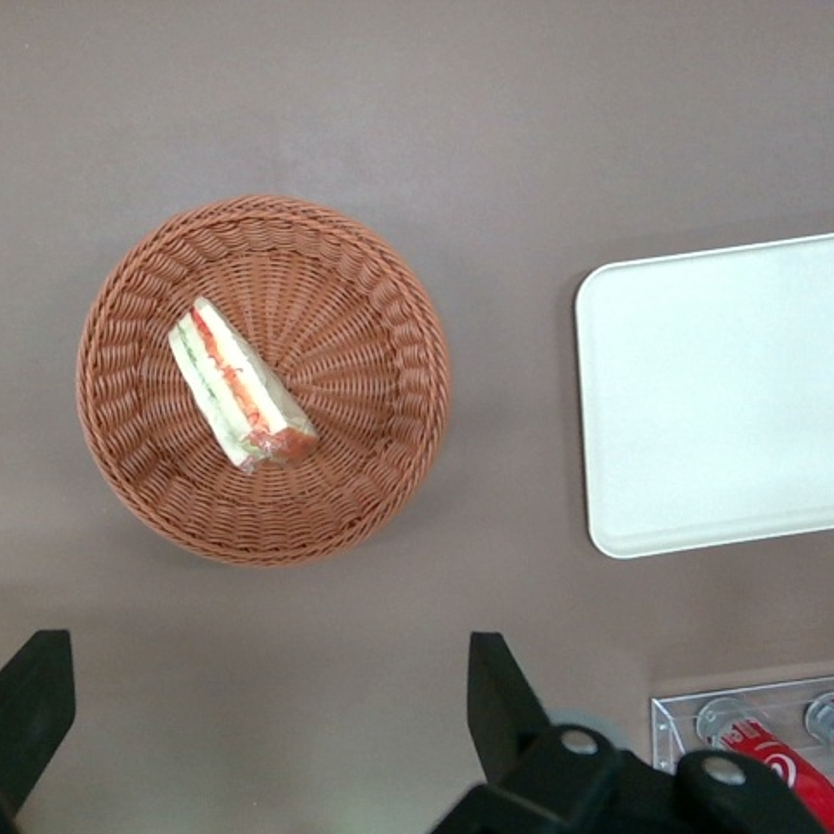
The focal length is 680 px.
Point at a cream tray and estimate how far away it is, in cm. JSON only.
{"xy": [741, 400], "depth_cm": 59.7}
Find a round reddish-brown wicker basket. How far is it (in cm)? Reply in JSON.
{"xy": [372, 297], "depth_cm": 55.2}
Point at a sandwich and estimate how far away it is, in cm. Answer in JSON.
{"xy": [237, 390], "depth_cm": 48.3}
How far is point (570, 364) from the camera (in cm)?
58.8
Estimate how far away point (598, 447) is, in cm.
60.0
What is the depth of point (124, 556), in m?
0.610
